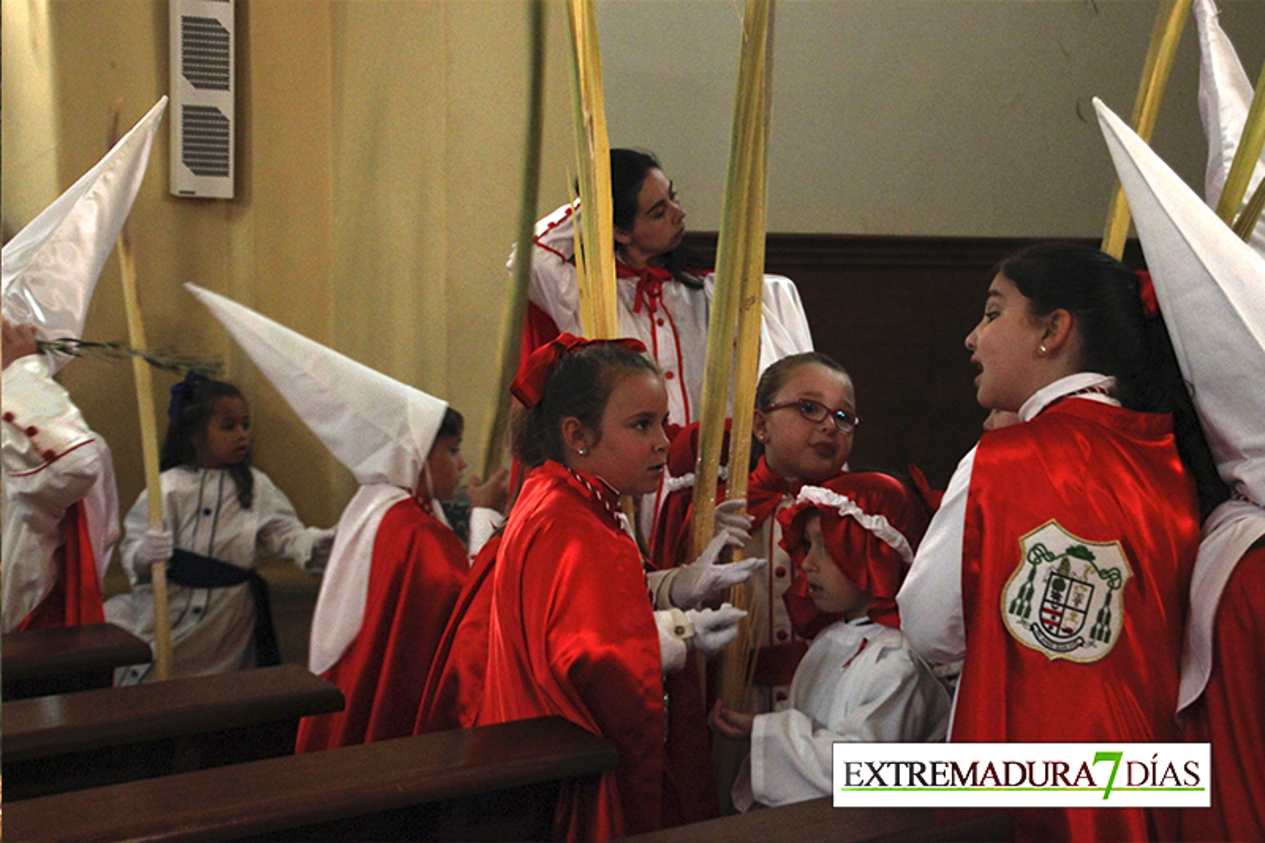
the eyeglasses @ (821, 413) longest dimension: 0.4 feet
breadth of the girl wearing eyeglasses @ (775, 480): 1.2 feet
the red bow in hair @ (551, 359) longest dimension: 0.6 feet
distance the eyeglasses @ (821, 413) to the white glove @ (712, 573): 1.1 feet
